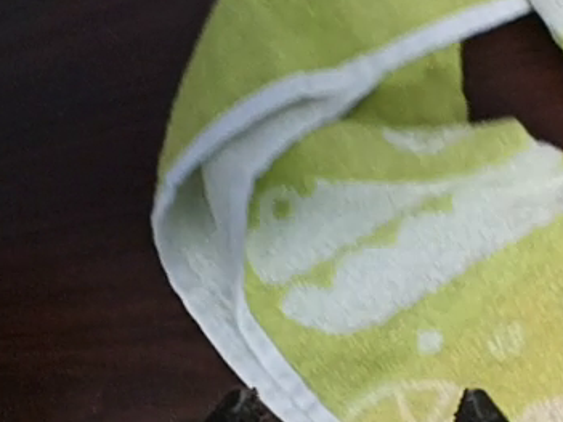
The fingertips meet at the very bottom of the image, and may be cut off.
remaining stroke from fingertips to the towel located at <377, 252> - 3 inches
